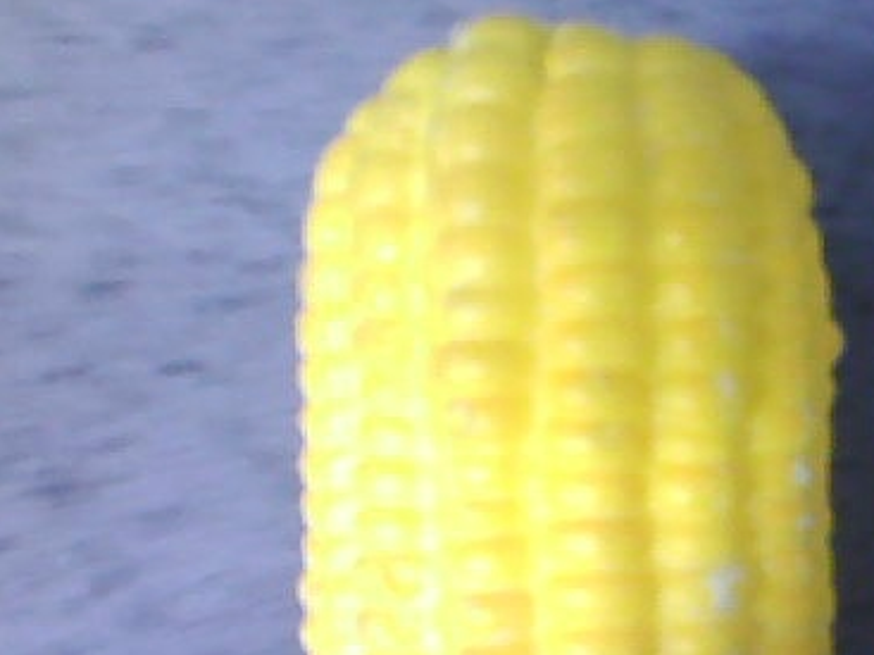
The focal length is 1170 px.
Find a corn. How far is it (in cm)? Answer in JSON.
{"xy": [570, 344], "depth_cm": 8.5}
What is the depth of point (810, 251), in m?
0.097
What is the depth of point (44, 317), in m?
0.155
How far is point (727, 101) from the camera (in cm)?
9.4
